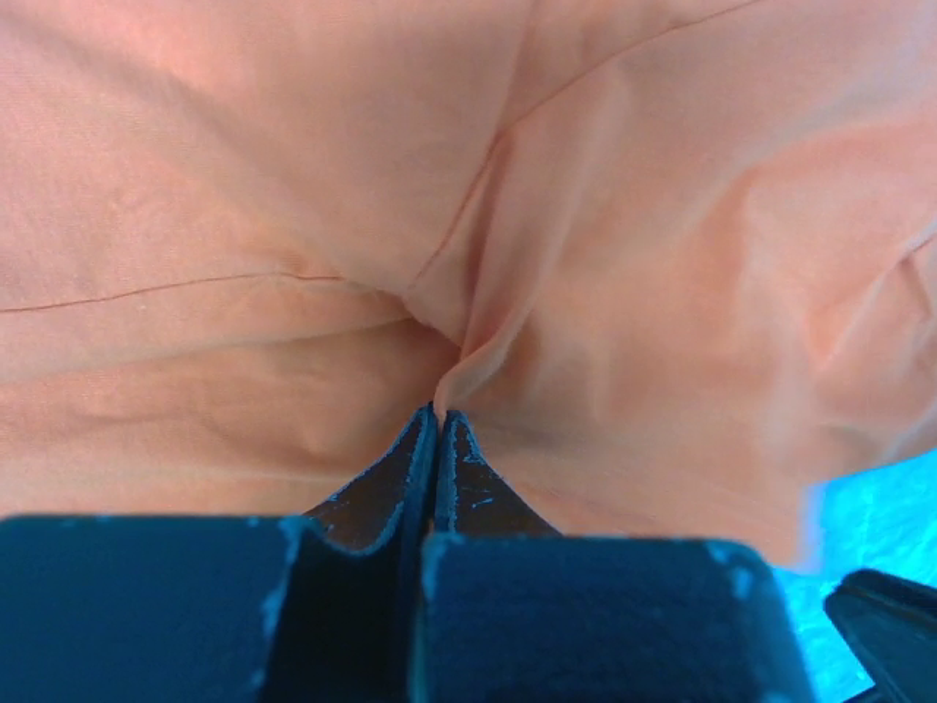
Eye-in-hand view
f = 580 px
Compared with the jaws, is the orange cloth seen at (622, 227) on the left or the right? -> Right
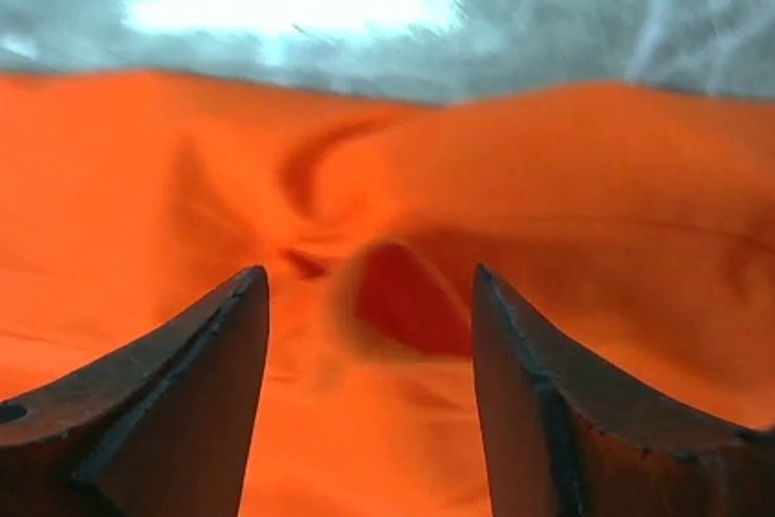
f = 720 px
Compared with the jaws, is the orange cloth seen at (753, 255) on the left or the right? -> Right
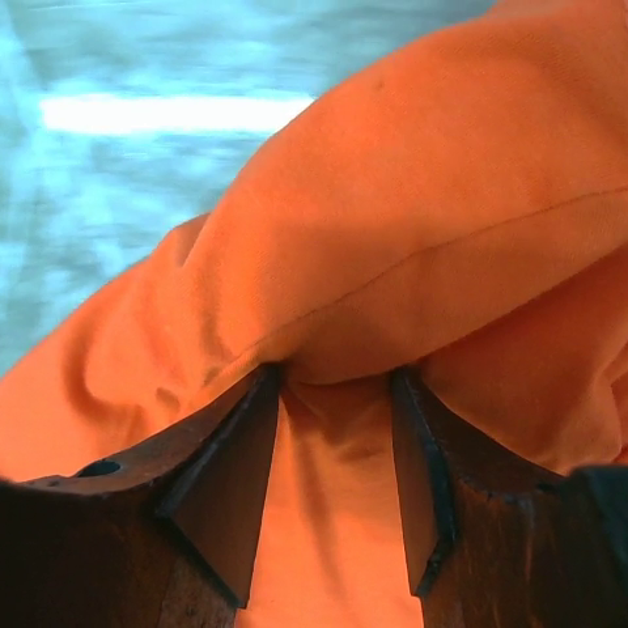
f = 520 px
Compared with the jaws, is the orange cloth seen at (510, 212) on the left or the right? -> Right
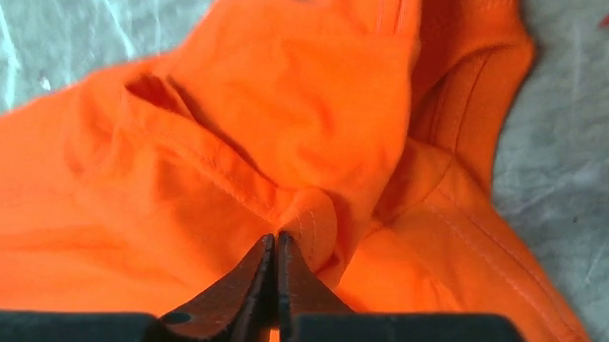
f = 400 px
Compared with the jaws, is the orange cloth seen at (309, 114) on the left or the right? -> Right
